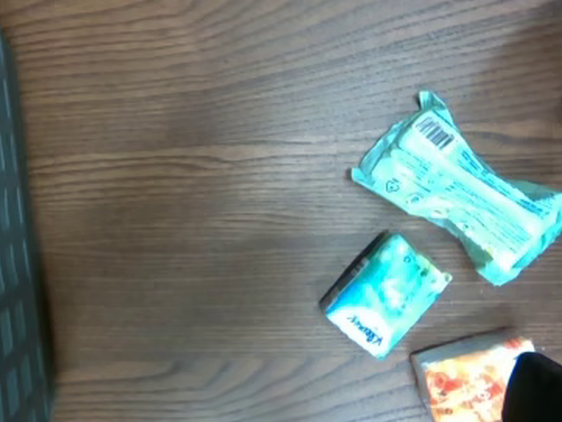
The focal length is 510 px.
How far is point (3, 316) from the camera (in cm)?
29.7
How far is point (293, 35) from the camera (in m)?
0.36
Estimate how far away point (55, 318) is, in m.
0.40
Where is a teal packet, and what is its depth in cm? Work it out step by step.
Position in the image: (506, 217)
Edge pixels: (389, 129), (547, 247)
Size in pixels = √((547 − 389)² + (247 − 129)²) = 197 px
True size ≈ 12.5 cm
Depth = focal length × true size / size in pixels = 510 × 12.5 / 197 = 32.4 cm
